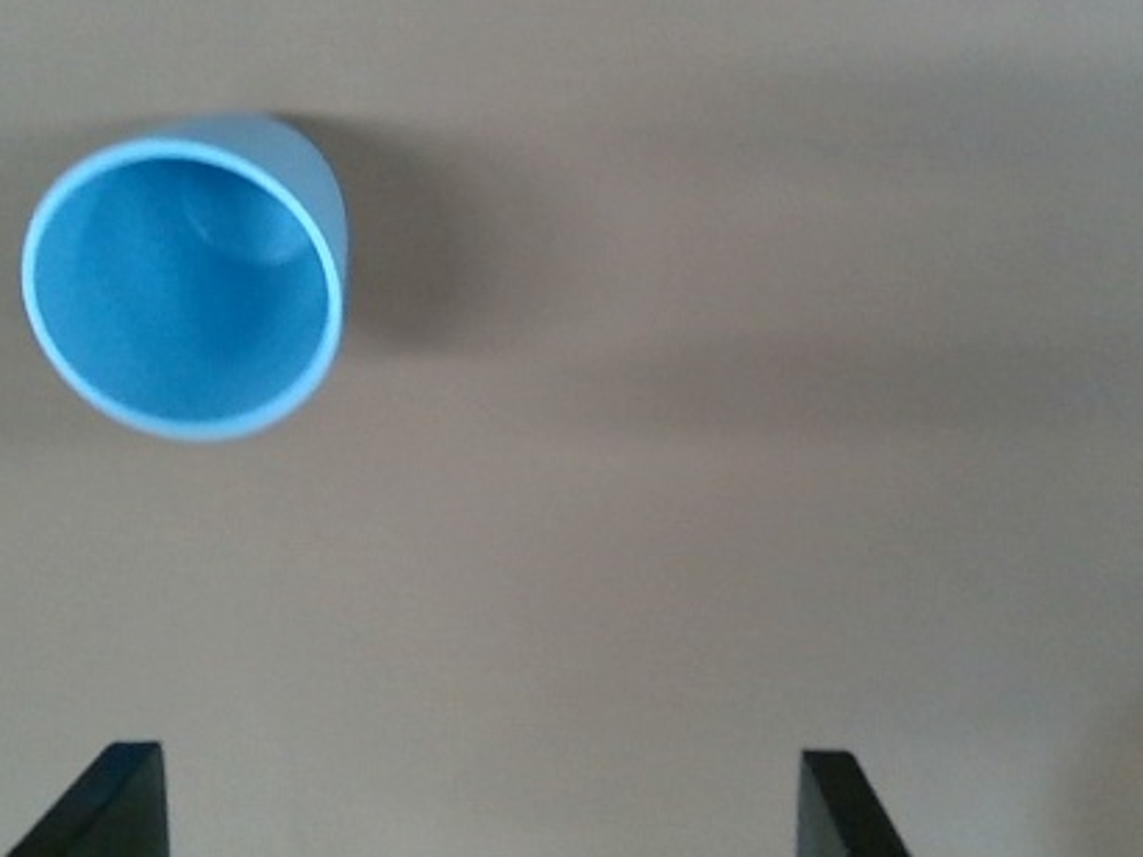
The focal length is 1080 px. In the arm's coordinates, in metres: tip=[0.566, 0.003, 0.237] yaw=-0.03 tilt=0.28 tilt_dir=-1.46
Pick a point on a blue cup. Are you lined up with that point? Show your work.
Blue cup: pixel (187, 251)
Going straight down, the gripper lands at: (497, 290)
Offset right in the picture ≈ -0.102 m
Offset up in the picture ≈ 0.022 m
Picture right, in the arm's axes = (cos(yaw), sin(yaw)) = (cos(-0.03), sin(-0.03)) = (1.000, -0.030)
Picture up, in the arm's axes = (-sin(yaw), cos(yaw)) = (0.030, 1.000)
Move = offset right * picture right + offset up * picture up = -0.102 * (1.000, -0.030) + 0.022 * (0.030, 1.000) = (-0.101, 0.025) m
Target = tip + move = (0.566, 0.003) + (-0.101, 0.025) = (0.465, 0.028) m
Distance to move = sqrt((-0.101)^2 + 0.025^2) = 0.104 m
Lined up (within 0.02 m)? 0.104 >= 0.02, so no
